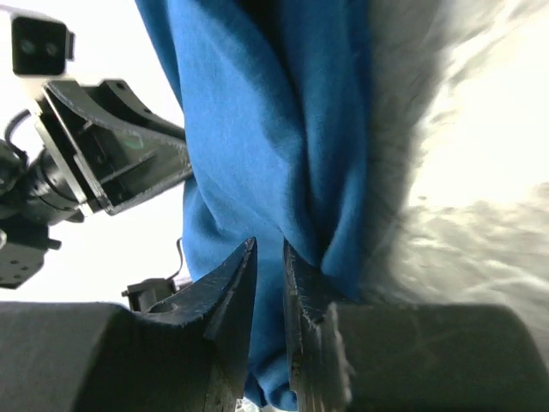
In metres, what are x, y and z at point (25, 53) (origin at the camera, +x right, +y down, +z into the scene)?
(-0.185, -0.109, 0.241)

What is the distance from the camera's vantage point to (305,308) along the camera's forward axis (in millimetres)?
74

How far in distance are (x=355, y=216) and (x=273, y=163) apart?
30 millimetres

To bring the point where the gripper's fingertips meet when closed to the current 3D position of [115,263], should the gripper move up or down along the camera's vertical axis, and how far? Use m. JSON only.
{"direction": "down", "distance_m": 0.123}

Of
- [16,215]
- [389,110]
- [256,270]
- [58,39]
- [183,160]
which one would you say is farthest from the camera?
[16,215]

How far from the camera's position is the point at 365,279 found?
11.2 centimetres

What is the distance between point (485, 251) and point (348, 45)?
5.7cm

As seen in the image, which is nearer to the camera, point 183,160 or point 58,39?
point 183,160

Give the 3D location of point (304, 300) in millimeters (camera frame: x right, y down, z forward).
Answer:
(5, 23, 80)

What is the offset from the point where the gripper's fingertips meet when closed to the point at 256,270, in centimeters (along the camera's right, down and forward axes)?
(-0.5, 1.0, -0.6)

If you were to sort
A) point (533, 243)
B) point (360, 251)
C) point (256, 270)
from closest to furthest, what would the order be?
point (533, 243), point (360, 251), point (256, 270)

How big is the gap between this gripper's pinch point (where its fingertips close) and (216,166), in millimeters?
44

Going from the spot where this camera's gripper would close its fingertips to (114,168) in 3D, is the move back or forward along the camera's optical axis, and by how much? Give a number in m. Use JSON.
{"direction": "forward", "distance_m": 0.096}

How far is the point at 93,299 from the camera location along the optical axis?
823mm

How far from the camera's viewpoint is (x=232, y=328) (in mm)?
84

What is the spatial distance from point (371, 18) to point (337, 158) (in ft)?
0.12

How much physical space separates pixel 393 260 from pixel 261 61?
0.224 ft

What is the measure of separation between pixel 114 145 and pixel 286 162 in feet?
0.61

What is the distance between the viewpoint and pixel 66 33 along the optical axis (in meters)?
0.26

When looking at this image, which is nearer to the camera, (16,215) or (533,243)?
(533,243)

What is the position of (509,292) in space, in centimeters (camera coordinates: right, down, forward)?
(4.3, 1.7, 6.3)

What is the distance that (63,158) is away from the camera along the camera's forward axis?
0.24m

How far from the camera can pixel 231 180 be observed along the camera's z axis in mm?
149

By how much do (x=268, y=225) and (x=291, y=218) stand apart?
0.04 meters

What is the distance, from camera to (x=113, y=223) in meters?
0.76

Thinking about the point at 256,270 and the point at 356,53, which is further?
the point at 256,270

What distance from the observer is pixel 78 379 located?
30mm
